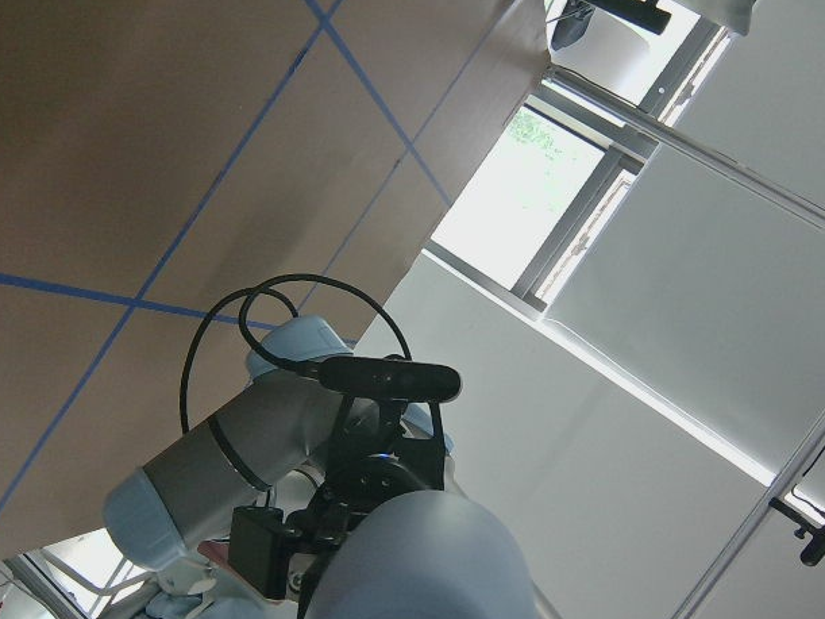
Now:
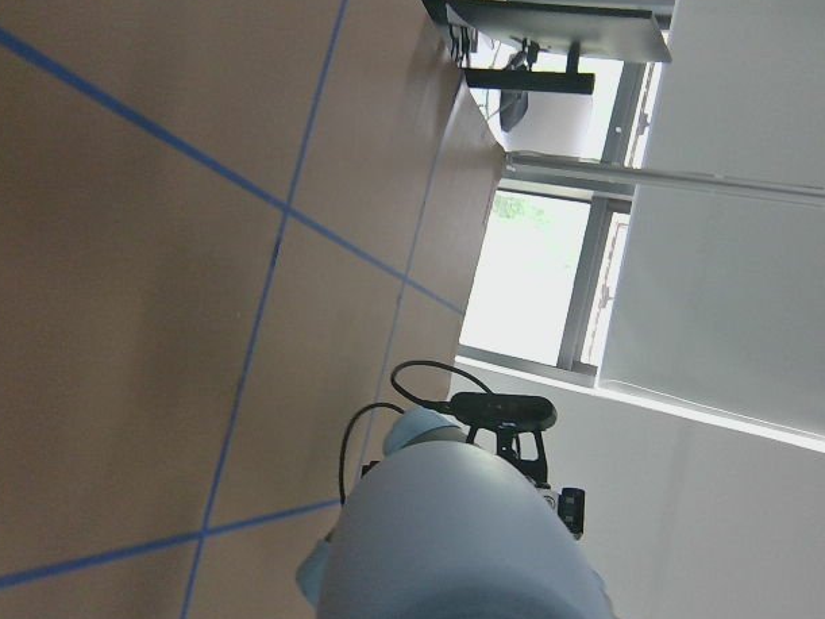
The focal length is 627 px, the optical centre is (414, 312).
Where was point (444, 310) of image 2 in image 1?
[434, 193]
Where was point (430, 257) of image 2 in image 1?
[440, 134]
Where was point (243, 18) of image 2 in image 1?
out of view
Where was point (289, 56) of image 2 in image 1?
out of view
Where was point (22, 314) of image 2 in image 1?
out of view
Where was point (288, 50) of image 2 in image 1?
out of view
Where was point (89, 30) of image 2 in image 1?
out of view
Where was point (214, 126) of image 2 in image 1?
out of view
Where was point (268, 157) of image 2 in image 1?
out of view
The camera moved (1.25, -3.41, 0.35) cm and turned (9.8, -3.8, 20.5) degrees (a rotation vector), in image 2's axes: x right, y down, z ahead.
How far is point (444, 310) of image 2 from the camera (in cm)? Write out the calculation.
Same point in image 1: (434, 193)
Lens distortion: small
With the camera's turn undone = (434, 193) rotated by (-9.8, 3.8, -20.5) degrees = (451, 293)
Parallax in y = 293 − 310 = -17 px
Pixels from centre = 293 − 312 = -19 px
Depth = (focal length × move down − pixels from centre × move ahead) / parallax = (627 × (-3.41) − (-19) × 0.35) / (-17) = (-2138.07 − (-6.65)) / (-17) = -2131.42 / (-17) = 125.4 cm
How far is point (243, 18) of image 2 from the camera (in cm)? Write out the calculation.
Same point in image 1: out of view, so can't triangulate
Depth ≈ 61.4 cm
